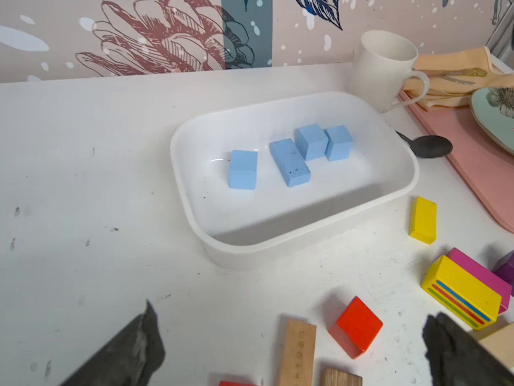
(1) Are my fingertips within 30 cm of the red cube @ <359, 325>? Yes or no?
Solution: Yes
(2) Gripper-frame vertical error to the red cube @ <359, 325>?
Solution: Down: 12.6 cm
